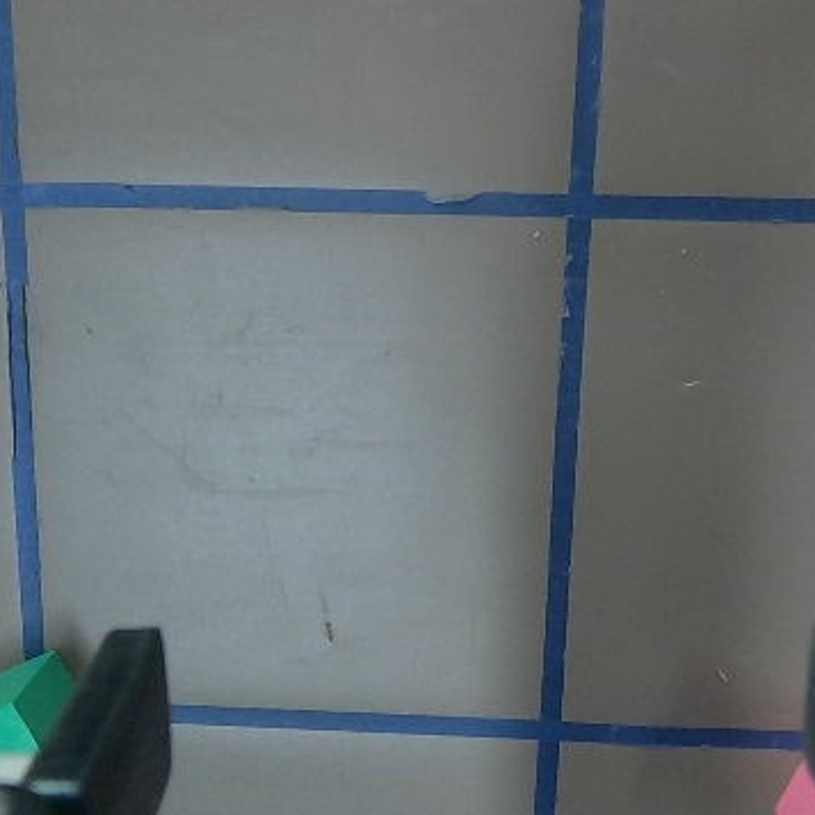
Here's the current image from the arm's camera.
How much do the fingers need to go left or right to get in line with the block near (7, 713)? 18.7cm to the left
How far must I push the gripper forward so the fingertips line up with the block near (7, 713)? 26.2cm
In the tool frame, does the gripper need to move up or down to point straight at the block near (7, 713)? down
